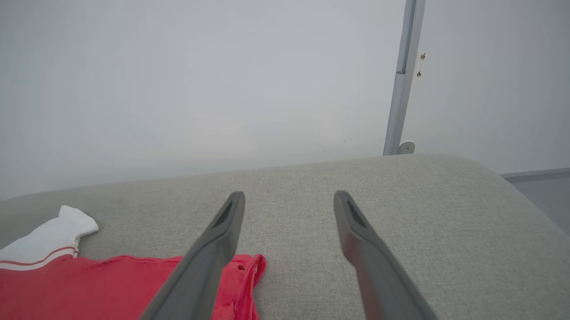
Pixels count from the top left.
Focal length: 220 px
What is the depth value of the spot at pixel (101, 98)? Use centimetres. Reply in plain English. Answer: From where the picture was taken, the spot at pixel (101, 98) is about 48.0 centimetres away.
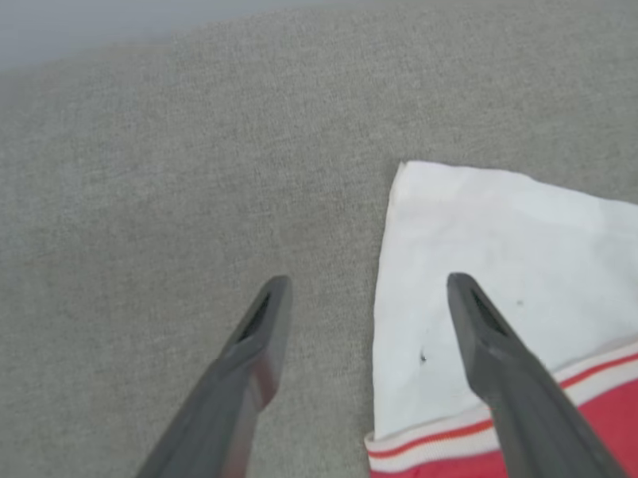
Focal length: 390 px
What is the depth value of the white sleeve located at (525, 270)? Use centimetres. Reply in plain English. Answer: From where the picture was taken, the white sleeve located at (525, 270) is about 18.2 centimetres away.
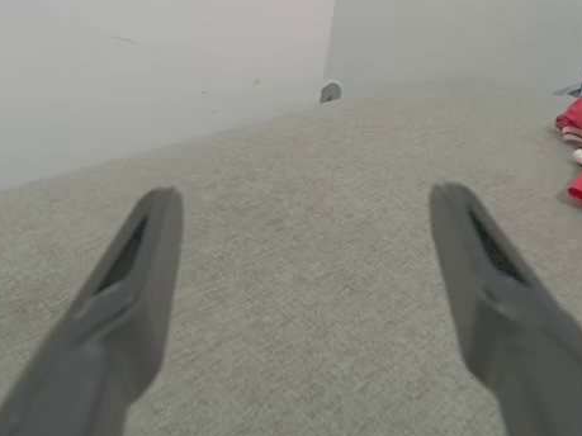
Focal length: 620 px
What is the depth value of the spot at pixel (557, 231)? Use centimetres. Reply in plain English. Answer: From where the picture was taken, the spot at pixel (557, 231) is about 32.9 centimetres away.
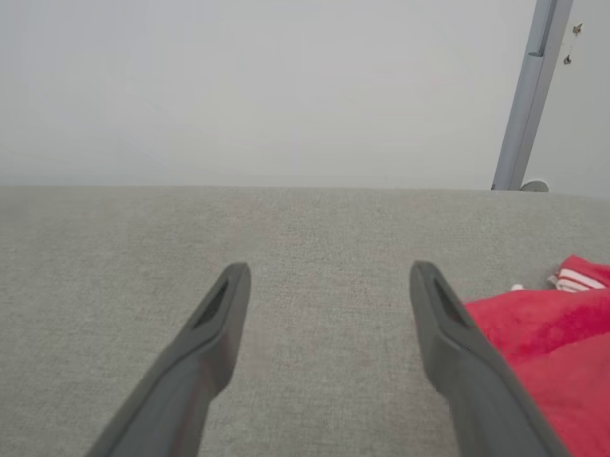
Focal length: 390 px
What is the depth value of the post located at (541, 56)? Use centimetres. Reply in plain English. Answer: From where the picture was taken, the post located at (541, 56) is about 52.6 centimetres away.
